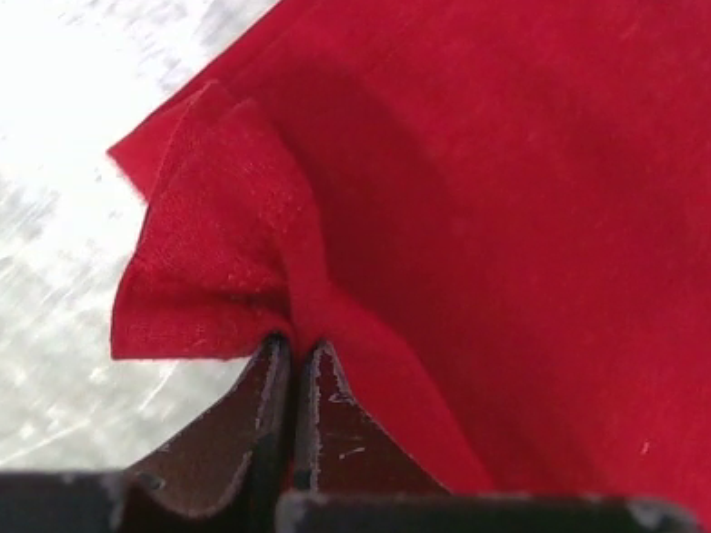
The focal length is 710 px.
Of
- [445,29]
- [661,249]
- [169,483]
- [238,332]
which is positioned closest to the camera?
[169,483]

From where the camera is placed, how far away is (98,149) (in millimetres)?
208

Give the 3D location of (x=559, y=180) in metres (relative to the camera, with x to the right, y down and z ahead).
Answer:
(0.062, -0.026, 0.219)

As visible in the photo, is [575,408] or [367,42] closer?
[367,42]

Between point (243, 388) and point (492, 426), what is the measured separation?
153 millimetres

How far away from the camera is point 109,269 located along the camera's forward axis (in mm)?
221

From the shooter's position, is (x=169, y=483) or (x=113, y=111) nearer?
(x=169, y=483)

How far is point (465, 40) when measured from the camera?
7.99 inches

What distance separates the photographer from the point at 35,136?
0.206 metres

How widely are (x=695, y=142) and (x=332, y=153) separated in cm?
11.0

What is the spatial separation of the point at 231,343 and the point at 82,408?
100 millimetres

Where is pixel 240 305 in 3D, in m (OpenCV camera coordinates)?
(-0.027, 0.009, 0.164)

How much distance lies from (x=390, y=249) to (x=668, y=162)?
8.8 centimetres

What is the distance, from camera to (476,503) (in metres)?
0.033

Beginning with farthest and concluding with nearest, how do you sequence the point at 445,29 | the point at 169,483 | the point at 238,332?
1. the point at 445,29
2. the point at 238,332
3. the point at 169,483

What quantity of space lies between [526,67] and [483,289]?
0.226 ft

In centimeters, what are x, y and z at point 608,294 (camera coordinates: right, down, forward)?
(8.2, 0.9, 23.3)

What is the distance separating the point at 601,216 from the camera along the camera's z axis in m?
0.223

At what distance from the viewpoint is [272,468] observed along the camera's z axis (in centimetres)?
8.4

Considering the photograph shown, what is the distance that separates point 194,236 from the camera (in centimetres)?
15.7

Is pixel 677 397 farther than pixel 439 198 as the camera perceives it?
Yes

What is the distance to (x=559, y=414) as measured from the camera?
24.6 centimetres

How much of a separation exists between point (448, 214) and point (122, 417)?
0.423 feet
